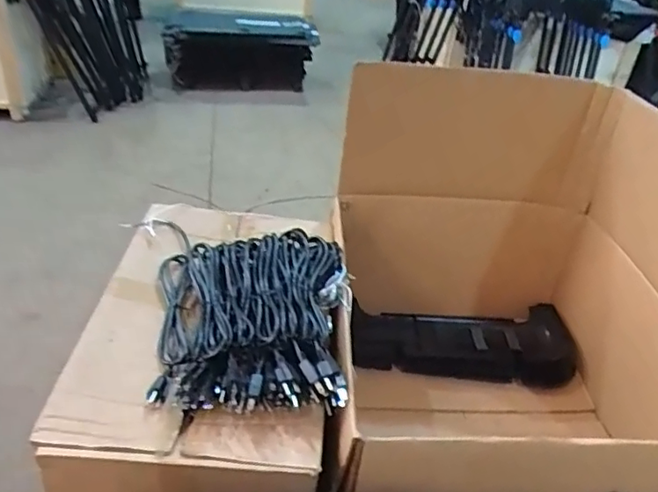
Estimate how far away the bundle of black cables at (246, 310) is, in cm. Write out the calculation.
Endpoints: (146, 392), (347, 392)
Actual size ≈ 29.5 cm
Apparent size = 347 - 146 = 201 px
Focal length ≈ 590 px
Distance = focal length · actual size / apparent size = 590 · 29.5 / 201 = 86.6 cm
